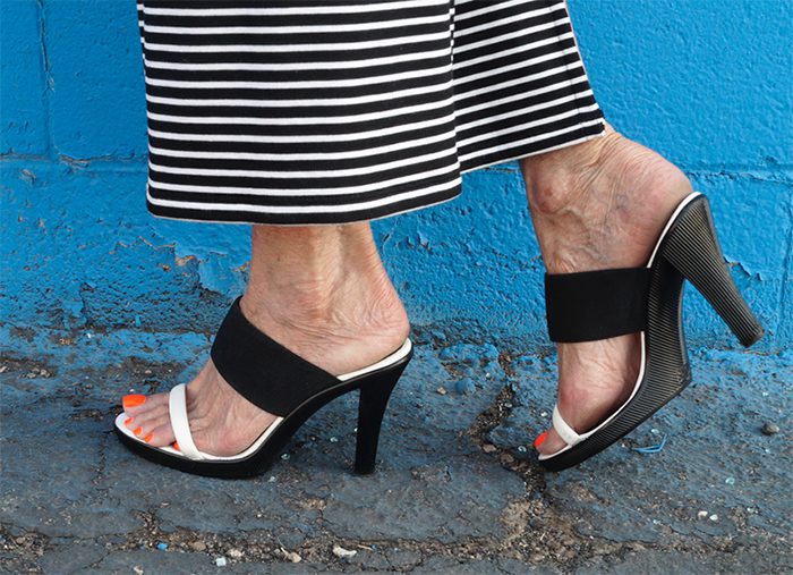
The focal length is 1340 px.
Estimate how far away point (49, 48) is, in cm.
124.9
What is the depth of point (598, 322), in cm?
102.9
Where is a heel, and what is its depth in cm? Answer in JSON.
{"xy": [708, 268], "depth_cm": 99.5}
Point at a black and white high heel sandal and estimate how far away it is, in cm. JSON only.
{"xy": [276, 398], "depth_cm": 103.6}
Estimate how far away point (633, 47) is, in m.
1.214
